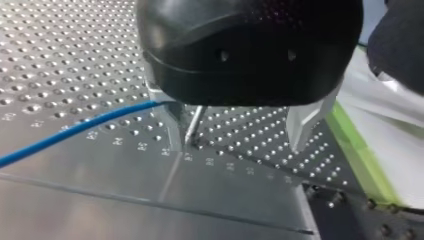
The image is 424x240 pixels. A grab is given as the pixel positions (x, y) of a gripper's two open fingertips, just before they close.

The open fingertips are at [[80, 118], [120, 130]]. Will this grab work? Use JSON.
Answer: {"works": true}

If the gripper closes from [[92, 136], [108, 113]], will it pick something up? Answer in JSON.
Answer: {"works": false, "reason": "slips"}

